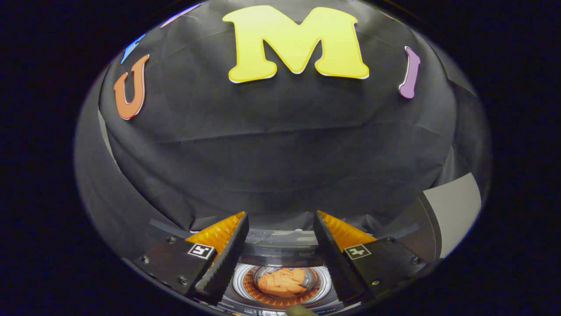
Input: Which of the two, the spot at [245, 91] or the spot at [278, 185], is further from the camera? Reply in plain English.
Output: The farther one is the spot at [278, 185].
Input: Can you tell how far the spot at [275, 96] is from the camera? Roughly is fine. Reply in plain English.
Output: The camera is 12 inches from the spot at [275, 96].
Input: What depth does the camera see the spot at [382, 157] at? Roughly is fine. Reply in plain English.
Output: Roughly 18 inches from the viewpoint.
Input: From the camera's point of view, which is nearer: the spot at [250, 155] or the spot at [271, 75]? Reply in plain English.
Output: The spot at [271, 75] sits closer.
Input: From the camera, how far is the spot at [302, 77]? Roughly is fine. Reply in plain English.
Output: Depth: 11 inches.
